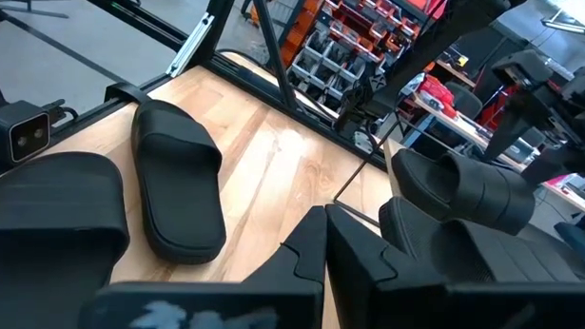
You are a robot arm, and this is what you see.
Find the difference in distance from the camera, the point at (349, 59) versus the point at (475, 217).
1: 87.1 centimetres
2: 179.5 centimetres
2
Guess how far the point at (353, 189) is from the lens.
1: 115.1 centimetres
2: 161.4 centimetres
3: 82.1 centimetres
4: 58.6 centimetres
4
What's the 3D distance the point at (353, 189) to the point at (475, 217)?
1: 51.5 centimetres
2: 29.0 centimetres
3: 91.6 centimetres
2
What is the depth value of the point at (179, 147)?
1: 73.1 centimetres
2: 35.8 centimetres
2
